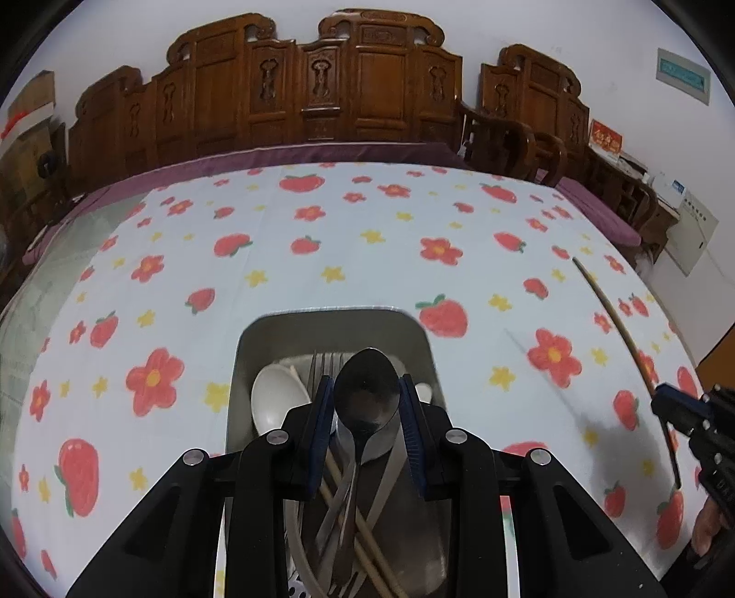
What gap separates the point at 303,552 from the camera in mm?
126

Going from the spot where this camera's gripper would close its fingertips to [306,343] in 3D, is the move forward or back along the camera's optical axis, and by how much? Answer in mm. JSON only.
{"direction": "forward", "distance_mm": 77}

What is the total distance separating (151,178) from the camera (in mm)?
827

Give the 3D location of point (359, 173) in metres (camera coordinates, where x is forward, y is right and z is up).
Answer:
(0.487, -0.015, 0.263)

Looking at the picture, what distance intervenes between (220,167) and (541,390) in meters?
1.09

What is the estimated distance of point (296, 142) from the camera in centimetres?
98.9

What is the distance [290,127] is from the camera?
948 mm

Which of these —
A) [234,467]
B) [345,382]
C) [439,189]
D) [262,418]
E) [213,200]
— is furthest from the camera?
[439,189]

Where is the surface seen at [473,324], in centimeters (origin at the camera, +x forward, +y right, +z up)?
(26.1, 10.4, -1.1)

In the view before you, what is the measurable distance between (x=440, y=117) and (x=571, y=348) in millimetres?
1141

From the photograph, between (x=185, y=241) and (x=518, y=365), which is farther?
(x=185, y=241)

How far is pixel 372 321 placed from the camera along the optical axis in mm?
197

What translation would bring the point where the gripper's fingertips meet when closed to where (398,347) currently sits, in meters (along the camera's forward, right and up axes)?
(0.081, 0.024, 0.009)

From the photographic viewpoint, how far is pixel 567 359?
23.6cm

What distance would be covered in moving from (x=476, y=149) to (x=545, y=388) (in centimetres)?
94.2

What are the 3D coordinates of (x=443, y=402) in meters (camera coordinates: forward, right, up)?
(0.152, 0.043, -0.051)

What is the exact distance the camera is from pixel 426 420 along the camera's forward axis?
0.291 ft

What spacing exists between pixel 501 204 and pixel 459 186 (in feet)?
0.29

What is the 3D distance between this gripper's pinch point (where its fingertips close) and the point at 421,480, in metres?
0.07

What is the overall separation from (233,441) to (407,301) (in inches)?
7.89

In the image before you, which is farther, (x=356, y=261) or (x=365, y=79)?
(x=365, y=79)

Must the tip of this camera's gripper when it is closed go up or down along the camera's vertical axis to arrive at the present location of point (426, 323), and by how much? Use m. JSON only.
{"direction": "up", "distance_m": 0.025}

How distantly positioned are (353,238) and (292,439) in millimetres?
292

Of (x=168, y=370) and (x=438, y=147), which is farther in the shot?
(x=438, y=147)

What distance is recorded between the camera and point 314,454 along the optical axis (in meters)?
0.08

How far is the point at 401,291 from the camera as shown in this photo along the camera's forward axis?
0.28m

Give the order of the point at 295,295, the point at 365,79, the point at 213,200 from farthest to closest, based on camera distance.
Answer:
the point at 365,79
the point at 213,200
the point at 295,295
